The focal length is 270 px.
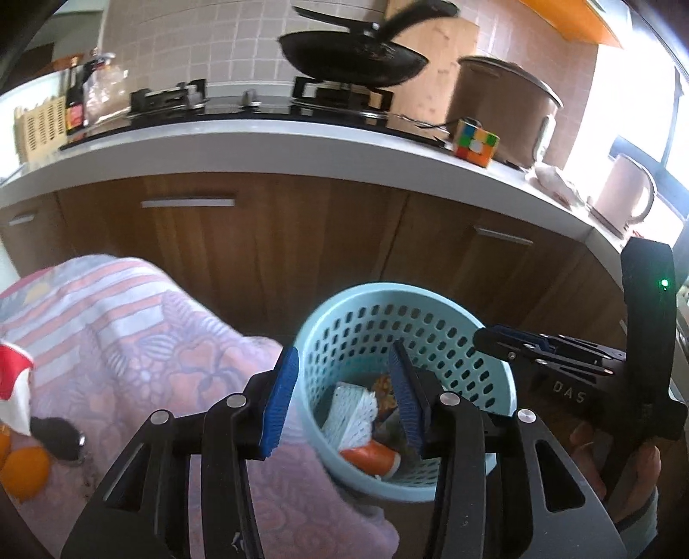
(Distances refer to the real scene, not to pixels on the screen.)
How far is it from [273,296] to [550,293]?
64.2cm

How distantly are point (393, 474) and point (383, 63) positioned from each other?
2.136ft

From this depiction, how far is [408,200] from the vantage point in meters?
0.34

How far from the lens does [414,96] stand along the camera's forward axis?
2.070 feet

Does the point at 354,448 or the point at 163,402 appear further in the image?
the point at 354,448

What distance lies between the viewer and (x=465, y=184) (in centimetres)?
31.2

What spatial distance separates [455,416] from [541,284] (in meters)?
0.61

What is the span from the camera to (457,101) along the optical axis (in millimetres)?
468

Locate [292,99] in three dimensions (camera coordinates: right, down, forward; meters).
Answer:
(-0.112, -0.393, 0.456)

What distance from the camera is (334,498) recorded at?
0.14 metres

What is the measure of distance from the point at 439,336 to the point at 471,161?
264 mm

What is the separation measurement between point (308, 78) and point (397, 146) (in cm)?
34.5

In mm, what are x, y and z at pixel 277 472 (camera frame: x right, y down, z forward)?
(-43, 121, 136)

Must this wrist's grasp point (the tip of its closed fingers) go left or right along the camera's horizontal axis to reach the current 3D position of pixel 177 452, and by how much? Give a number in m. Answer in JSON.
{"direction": "left", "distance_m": 0.051}

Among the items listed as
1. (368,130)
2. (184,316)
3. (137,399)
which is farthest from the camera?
(368,130)

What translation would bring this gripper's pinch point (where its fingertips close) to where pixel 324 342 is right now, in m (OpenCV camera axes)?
(-0.026, 0.037, 0.193)

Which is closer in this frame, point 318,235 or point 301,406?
point 301,406

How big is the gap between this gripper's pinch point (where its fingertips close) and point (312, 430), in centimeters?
11.5

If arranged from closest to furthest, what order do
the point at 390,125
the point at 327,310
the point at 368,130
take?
the point at 327,310 → the point at 368,130 → the point at 390,125

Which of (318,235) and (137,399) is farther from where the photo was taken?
(318,235)

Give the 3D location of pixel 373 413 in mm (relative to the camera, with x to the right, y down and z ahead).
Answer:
(38, 175, 330)

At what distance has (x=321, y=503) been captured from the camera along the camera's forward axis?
128mm

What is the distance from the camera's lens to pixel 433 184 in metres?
0.31

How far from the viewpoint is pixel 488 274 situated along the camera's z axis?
459mm

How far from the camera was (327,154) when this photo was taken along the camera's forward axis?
0.27 metres

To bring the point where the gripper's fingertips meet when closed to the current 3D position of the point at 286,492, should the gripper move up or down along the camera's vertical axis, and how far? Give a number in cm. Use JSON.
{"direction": "down", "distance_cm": 9.7}

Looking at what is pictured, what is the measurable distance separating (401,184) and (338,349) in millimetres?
243
